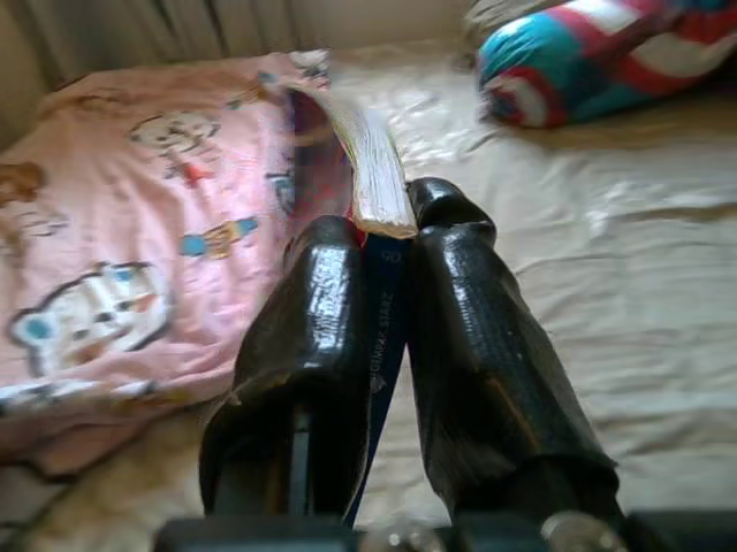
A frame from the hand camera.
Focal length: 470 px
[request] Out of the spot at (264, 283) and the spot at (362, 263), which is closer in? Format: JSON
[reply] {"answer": "spot at (362, 263)"}
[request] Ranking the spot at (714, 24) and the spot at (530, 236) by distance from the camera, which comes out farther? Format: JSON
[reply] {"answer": "spot at (714, 24)"}
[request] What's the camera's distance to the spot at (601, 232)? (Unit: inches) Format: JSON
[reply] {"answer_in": 25.3}
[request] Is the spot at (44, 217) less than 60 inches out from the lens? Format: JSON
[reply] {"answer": true}
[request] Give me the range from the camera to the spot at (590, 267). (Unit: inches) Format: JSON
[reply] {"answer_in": 23.5}
